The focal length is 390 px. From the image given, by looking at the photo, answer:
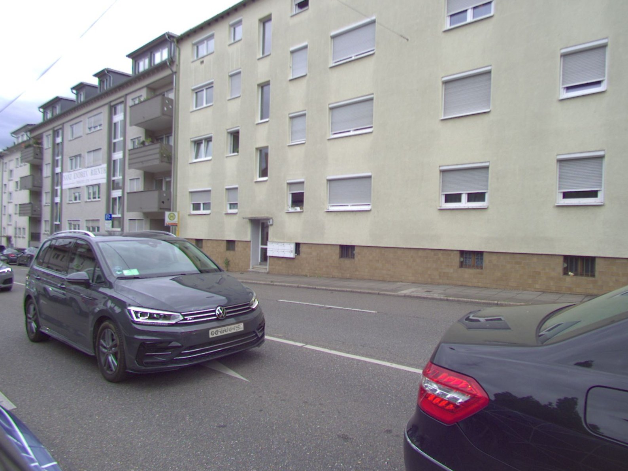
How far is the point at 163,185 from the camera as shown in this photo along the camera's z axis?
1042 inches

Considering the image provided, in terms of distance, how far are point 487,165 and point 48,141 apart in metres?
43.7

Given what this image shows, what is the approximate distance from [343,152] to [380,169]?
192 centimetres

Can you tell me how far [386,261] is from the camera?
564 inches

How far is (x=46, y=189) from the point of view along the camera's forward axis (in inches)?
1584

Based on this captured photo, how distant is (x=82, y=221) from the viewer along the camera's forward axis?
33.9 meters

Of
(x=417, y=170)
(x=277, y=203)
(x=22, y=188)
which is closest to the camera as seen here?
(x=417, y=170)

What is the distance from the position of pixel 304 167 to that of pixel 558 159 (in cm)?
960

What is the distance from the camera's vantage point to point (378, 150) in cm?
1462

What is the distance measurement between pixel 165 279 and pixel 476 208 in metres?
10.2

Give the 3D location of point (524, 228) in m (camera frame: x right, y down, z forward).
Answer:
(6.14, -0.19, 11.24)

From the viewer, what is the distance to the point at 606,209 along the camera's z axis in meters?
9.95

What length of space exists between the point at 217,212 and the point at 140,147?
8140mm

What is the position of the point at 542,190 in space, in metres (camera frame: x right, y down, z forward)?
(6.51, -1.24, 10.95)

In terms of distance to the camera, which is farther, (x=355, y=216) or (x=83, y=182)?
(x=83, y=182)

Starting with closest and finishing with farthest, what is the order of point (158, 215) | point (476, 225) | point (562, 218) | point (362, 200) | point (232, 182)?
point (562, 218), point (476, 225), point (362, 200), point (232, 182), point (158, 215)

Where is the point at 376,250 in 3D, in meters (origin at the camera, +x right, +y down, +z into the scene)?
(2.36, 0.55, 14.62)

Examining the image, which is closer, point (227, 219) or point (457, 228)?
point (457, 228)

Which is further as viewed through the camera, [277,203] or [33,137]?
[33,137]

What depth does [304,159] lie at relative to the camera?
671 inches

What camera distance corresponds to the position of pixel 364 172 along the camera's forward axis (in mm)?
14969

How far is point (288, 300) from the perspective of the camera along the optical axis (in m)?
10.4

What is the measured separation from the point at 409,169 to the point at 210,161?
12137 mm
